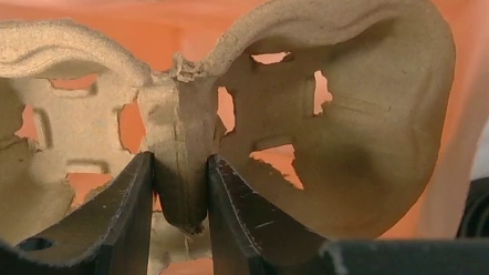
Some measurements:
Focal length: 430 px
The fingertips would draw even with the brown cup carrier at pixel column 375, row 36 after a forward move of 4.2 cm.
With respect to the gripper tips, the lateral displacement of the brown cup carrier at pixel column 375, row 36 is 7.3 cm to the right.
